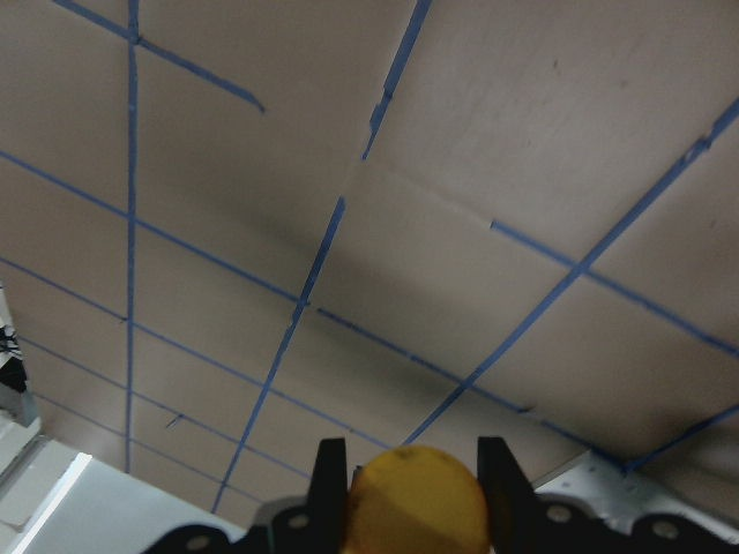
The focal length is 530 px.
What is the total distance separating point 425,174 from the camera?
1.636 ft

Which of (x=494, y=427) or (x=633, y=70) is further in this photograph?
(x=494, y=427)

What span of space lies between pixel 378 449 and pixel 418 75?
0.641 metres

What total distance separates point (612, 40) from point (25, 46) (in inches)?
21.53

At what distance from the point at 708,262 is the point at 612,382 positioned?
195mm

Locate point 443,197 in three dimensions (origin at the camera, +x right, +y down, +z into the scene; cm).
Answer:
(6.5, -7.2, 51.0)

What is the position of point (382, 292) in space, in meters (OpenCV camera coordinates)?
(0.008, 0.022, 0.625)

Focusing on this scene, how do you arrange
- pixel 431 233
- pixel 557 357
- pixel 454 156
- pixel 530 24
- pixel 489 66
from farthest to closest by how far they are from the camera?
pixel 557 357
pixel 431 233
pixel 454 156
pixel 489 66
pixel 530 24

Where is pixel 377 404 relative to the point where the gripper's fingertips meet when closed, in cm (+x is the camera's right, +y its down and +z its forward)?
(-1.0, 13.5, 63.4)

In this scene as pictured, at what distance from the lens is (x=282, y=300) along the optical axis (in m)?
0.691

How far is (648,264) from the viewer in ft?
1.623

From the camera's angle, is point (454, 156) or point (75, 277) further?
point (75, 277)

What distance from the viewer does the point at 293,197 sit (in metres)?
0.565

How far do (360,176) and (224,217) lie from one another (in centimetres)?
18.9

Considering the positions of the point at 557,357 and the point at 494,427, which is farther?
the point at 494,427

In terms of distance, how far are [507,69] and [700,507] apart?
0.664 metres

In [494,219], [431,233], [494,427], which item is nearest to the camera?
[494,219]

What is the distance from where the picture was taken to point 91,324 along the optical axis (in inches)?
34.90

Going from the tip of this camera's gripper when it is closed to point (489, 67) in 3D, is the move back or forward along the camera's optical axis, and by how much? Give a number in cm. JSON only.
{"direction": "forward", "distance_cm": 25.7}

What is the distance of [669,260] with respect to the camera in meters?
0.486

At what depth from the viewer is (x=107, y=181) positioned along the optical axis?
0.633m

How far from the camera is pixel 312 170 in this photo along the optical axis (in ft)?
1.751

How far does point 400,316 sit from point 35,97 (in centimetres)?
47.2

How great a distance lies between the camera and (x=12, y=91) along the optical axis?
0.581m

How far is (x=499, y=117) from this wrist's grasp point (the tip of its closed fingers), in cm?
35.1

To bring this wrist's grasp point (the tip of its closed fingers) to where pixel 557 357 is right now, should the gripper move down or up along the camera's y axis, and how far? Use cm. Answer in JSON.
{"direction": "down", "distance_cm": 3.6}

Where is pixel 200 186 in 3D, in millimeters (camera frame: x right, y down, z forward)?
(-196, -97, 595)
